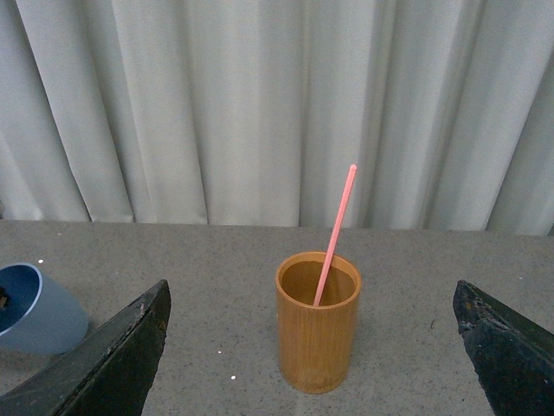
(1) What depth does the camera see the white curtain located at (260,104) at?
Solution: 20.6 in.
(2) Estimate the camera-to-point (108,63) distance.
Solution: 21.0 in.
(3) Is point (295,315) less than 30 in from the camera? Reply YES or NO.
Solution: YES.
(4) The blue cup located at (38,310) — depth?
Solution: 13.2 in.
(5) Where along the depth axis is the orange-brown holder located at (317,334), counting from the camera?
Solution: 12.5 in.
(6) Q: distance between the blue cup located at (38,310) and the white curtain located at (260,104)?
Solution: 15.1 in.
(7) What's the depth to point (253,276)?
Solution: 20.7 in.
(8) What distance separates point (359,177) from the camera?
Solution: 23.9 in.
